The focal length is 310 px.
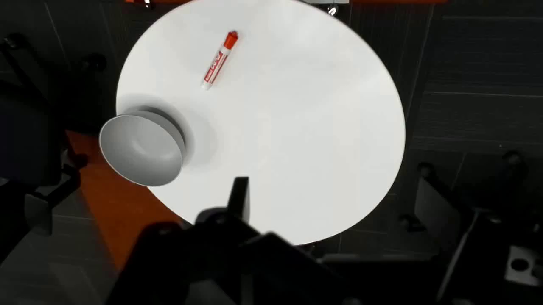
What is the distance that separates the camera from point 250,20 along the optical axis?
52.6cm

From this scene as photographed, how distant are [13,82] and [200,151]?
1.357 m

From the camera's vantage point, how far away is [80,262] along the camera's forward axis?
7.368 ft

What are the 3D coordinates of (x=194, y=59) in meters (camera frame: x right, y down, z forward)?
(-0.147, -0.174, 0.576)

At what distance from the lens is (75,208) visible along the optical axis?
1.925 meters

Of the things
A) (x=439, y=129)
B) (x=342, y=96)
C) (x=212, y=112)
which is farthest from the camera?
(x=439, y=129)

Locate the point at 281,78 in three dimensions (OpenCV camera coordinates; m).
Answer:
(0.014, -0.140, 0.578)

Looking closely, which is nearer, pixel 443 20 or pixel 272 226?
pixel 272 226

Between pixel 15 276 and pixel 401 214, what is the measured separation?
2928 mm

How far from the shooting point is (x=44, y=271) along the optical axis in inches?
93.26

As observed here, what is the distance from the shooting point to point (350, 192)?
27.58 inches

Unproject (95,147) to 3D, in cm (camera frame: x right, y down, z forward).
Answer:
(-93.3, -3.2, 162.5)

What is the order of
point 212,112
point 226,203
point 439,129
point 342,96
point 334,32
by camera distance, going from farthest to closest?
point 439,129, point 226,203, point 212,112, point 342,96, point 334,32

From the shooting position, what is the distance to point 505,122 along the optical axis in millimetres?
1332

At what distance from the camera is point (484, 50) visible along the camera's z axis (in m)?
1.194

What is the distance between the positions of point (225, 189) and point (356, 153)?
322mm

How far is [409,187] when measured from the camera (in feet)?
5.172

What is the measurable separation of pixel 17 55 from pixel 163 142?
3.996 ft

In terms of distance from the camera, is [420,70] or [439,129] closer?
[420,70]

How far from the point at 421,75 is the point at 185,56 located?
1.046m

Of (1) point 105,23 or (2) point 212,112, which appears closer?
(2) point 212,112

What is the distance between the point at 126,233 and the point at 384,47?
183.7 cm

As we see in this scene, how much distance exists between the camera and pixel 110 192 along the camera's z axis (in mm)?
1803
